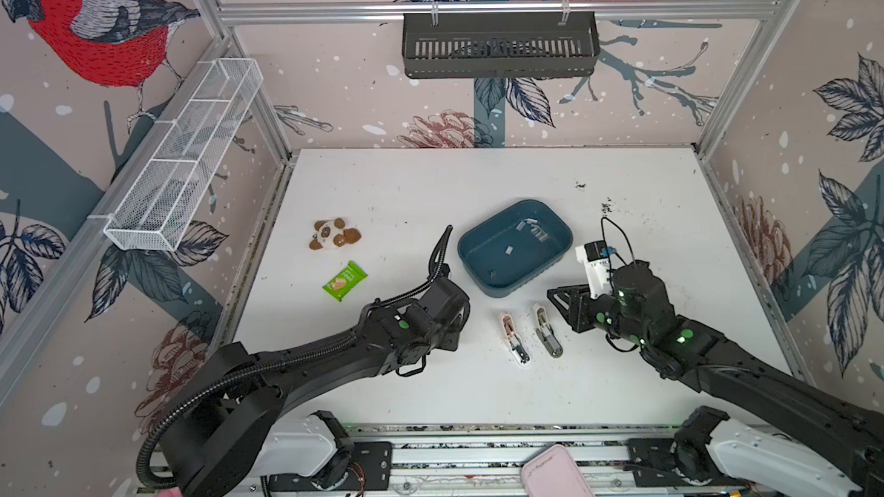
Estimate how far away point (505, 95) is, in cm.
115.9
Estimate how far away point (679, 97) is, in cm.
115.5
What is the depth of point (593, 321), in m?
0.715
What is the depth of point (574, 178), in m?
1.171
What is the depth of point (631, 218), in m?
1.091
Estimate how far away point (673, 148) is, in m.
1.246
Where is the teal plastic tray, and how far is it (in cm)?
(519, 242), 104.1 cm
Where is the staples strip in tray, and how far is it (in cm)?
(533, 224), 106.3 cm
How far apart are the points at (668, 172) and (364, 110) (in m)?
0.831
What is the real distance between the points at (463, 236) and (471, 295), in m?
0.130
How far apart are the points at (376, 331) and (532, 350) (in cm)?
39.9
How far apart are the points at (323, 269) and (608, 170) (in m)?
0.767
